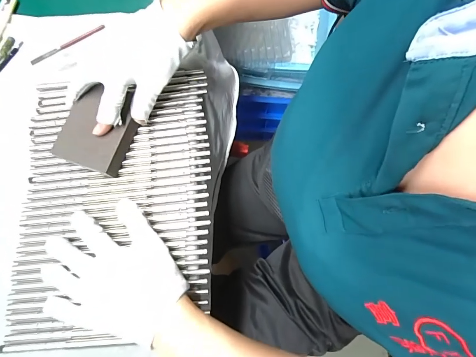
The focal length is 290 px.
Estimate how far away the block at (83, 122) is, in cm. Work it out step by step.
Opposite edges: (129, 89), (94, 171)
True size ≈ 10.1 cm
Size in the image = sqrt((129 - 94)^2 + (171 - 89)^2) = 89 px
Distance = focal length * true size / size in the image = 290 * 10.1 / 89 = 32.9 cm
